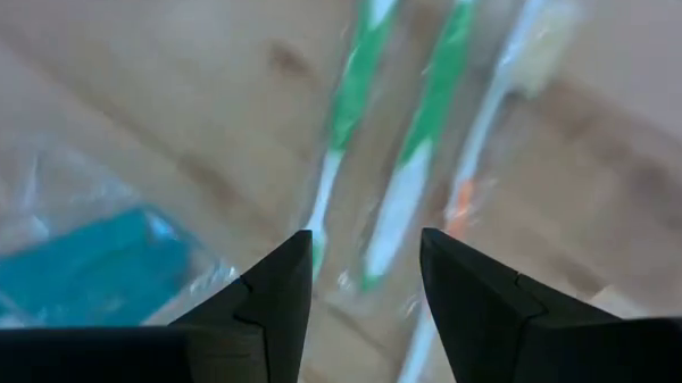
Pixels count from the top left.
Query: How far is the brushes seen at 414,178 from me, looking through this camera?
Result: approx. 15.3 centimeters
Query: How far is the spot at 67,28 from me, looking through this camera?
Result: approx. 16.9 centimeters
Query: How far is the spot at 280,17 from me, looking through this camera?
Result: approx. 14.6 centimeters
